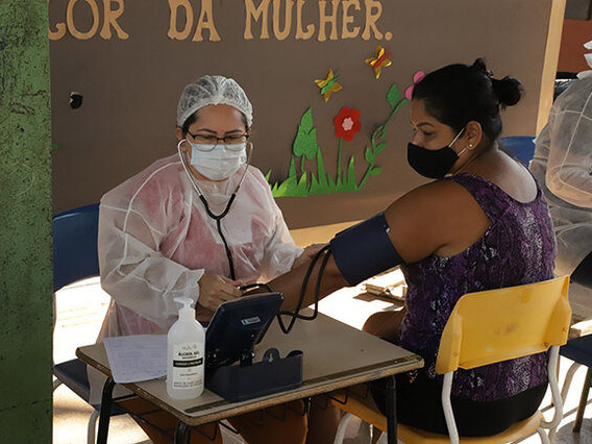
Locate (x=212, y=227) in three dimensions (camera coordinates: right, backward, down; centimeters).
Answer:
(-25, -275, 2)

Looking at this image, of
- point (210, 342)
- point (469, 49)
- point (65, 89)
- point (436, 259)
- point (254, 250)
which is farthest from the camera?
point (469, 49)

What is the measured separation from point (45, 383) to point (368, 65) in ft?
12.2

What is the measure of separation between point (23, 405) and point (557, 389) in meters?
1.39

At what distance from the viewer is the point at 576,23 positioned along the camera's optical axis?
35.5 ft

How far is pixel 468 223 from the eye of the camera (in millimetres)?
2343

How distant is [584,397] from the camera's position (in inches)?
141

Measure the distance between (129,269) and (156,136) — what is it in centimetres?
217

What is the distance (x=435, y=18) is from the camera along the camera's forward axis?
224 inches

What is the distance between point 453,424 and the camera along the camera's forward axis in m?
2.29

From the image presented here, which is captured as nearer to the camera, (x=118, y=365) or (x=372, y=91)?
(x=118, y=365)

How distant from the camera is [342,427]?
98.0 inches

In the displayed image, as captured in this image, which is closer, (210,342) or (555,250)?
(210,342)

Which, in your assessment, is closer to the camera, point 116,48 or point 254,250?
point 254,250

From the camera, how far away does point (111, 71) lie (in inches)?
174

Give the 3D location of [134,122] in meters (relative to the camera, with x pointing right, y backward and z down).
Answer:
(-0.80, -4.58, -0.50)

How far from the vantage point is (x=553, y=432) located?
8.45ft

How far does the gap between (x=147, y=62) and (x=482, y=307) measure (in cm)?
275

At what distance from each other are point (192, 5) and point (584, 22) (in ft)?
24.3

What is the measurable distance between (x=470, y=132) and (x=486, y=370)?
64 cm

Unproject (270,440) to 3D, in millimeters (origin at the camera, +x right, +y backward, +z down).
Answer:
(-72, -2573, 613)

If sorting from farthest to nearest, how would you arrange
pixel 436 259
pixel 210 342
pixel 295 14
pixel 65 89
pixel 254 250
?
pixel 295 14 → pixel 65 89 → pixel 254 250 → pixel 436 259 → pixel 210 342

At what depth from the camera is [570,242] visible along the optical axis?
12.5 feet
